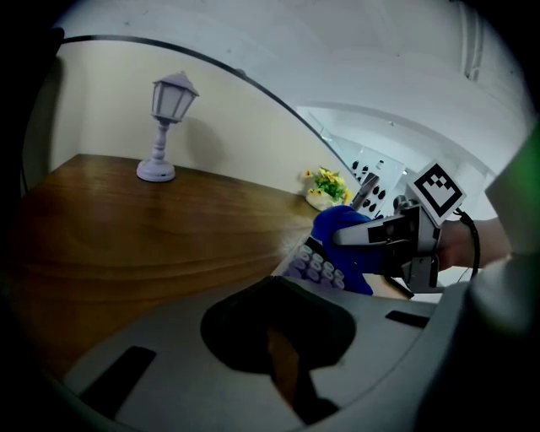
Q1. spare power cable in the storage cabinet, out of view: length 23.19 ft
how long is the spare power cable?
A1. 23.19 ft

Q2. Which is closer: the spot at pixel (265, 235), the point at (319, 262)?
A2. the point at (319, 262)

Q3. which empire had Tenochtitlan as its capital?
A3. The Aztec Empire

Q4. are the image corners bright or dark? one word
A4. Dark

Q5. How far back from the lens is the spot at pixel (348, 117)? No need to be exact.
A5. 2780 millimeters

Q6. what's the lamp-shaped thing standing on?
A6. It's standing on a brown wood-look tabletop.

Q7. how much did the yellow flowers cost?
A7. Can't tell from the photo

